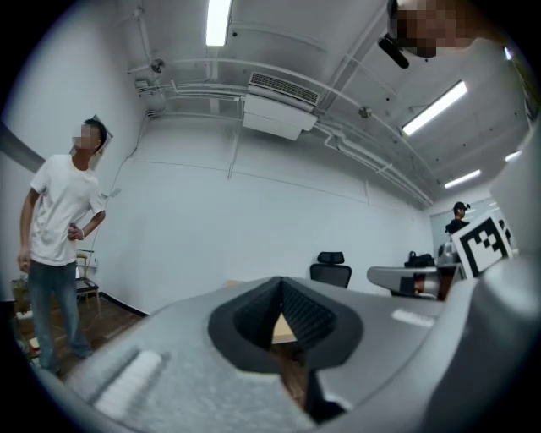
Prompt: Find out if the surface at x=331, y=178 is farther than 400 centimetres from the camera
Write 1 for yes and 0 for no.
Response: 0

